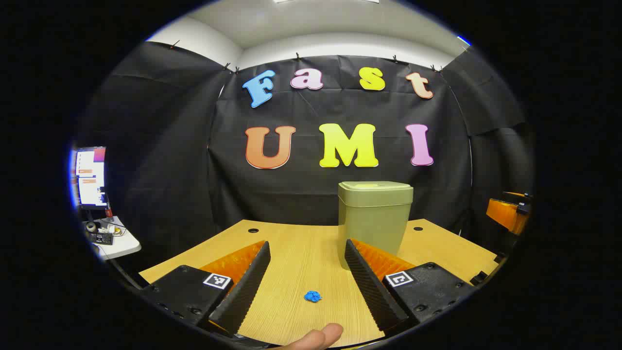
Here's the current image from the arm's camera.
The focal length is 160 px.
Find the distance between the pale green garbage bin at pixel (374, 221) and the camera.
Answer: Looks like 32.9 centimetres.
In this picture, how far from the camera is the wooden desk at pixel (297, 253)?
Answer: 47.3 centimetres.
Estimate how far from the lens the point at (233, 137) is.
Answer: Maybe 82.4 centimetres.
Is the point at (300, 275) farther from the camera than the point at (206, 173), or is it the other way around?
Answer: The point at (206, 173) is deeper.
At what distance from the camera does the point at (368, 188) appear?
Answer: 32.4 centimetres, roughly.
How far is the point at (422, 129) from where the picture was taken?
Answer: Looks like 70.6 centimetres.
